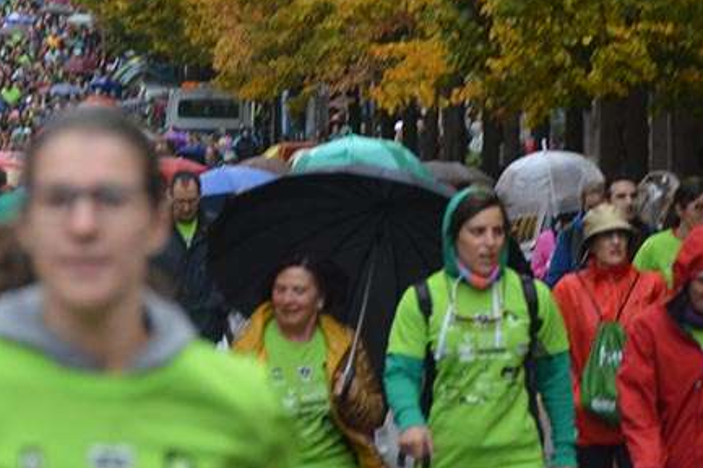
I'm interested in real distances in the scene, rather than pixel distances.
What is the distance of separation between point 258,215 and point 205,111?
65.8 metres

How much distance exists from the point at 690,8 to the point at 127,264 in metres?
29.3

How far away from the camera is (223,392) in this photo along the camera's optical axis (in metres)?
4.34

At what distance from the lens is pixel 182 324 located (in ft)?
14.4

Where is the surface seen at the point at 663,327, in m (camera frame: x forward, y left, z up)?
(10.71, -1.00, -0.30)

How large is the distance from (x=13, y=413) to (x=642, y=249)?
12.5 meters

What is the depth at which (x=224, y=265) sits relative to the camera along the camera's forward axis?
37.2 ft

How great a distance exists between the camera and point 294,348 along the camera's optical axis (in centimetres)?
1063

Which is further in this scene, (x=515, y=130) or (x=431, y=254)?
(x=515, y=130)

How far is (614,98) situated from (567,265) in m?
22.0

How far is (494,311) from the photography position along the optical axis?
417 inches

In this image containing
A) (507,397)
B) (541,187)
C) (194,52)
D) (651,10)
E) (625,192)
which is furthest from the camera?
(194,52)

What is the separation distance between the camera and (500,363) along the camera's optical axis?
416 inches

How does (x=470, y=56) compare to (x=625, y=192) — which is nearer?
(x=625, y=192)

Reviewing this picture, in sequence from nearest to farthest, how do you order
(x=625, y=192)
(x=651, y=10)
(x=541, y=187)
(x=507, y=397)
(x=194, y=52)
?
(x=507, y=397), (x=625, y=192), (x=541, y=187), (x=651, y=10), (x=194, y=52)

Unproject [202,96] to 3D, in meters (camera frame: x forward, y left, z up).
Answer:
(77.81, 3.50, 3.21)

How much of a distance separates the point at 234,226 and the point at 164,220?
277 inches

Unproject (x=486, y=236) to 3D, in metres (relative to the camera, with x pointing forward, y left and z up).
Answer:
(10.49, -0.42, -0.01)

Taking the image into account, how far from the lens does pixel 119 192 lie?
167 inches

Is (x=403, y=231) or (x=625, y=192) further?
(x=625, y=192)

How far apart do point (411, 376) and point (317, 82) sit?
4420 cm

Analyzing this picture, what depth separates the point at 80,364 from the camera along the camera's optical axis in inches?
166

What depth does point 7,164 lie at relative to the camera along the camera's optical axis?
108 feet
